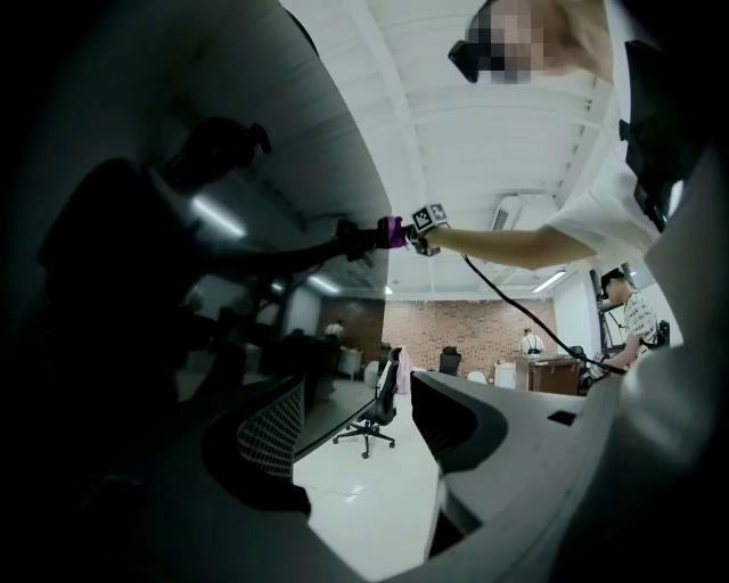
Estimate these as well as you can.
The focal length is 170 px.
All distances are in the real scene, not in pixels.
distance from pixel column 435, row 238 to pixel column 401, row 237 is roughly 14.5 cm
The direct distance between pixel column 447, row 245 and pixel column 493, row 239 works out to 12.5 cm.
Looking through the camera, pixel column 435, row 238 is about 45.9 cm away.
The depth of pixel column 447, row 245 is 44.8 cm.
Judging by eye, pixel column 401, row 237 is 57.9 cm from the camera.
The range from the camera to pixel column 493, row 239 is 36.8 cm.
